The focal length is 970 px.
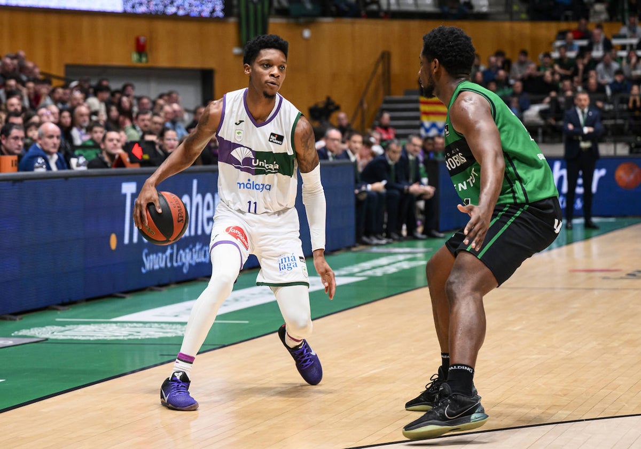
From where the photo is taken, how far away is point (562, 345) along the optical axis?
7.36 metres

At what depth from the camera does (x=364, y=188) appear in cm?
1551

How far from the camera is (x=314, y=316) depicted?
29.9 ft

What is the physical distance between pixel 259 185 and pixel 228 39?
1931cm

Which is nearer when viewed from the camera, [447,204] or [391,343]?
[391,343]

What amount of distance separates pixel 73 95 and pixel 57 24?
674 cm

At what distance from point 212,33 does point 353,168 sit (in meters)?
10.5

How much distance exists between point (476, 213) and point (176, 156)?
217cm

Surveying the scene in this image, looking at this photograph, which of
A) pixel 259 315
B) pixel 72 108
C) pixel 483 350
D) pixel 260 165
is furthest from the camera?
pixel 72 108

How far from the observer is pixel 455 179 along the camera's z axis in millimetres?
5168

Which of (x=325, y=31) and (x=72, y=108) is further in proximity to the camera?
(x=325, y=31)

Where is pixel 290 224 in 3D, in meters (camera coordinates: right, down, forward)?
(-0.19, 0.00, 6.08)

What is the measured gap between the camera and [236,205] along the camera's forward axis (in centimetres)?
599

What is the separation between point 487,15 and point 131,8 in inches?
413

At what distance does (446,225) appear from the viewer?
1802cm

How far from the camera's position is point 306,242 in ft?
45.5

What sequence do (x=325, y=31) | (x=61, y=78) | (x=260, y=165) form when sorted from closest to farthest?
(x=260, y=165)
(x=61, y=78)
(x=325, y=31)

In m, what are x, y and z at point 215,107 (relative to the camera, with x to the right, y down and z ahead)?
(-0.64, -0.72, 5.93)

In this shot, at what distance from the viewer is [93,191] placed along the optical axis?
995cm

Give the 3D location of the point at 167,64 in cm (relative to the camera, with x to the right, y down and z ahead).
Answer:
(-376, -393, 2392)

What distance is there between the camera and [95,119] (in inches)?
568

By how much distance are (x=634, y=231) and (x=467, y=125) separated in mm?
13207

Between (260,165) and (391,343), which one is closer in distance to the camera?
(260,165)
